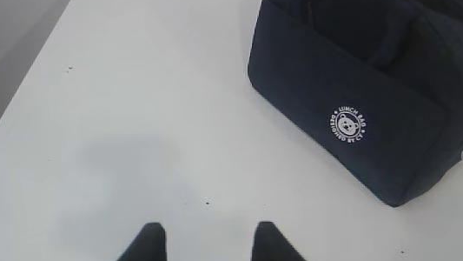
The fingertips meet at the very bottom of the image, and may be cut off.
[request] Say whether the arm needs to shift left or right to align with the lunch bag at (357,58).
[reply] right
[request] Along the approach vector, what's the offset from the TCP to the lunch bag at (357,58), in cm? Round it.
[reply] 23 cm
